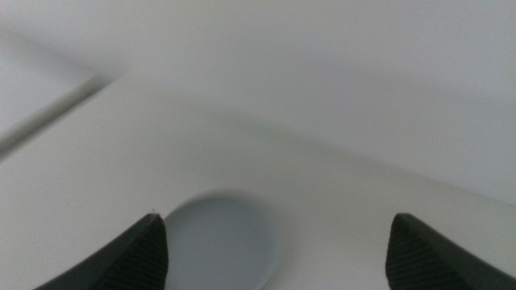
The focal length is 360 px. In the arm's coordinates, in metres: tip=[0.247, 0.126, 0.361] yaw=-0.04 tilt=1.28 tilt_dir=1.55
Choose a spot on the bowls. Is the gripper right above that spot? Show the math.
Bowls: pixel (219, 237)
Spot straight below the gripper: below the image
Offset right in the image ~ -0.078 m
Offset up in the image ~ 0.277 m
Image right, in the arm's axes = (cos(yaw), sin(yaw)) = (cos(-0.04), sin(-0.04)) = (0.999, -0.040)
Image up, in the arm's axes = (-sin(yaw), cos(yaw)) = (0.040, 0.999)
Move = offset right * image right + offset up * image up = -0.078 * (0.999, -0.040) + 0.277 * (0.040, 0.999) = (-0.067, 0.280) m
Goal = tip + move = (0.247, 0.126) + (-0.067, 0.280) = (0.180, 0.406) m
Length of the move = sqrt((-0.067)**2 + 0.280**2) = 0.288 m
Lined up (within 0.02 m)? 0.288 >= 0.02, so no
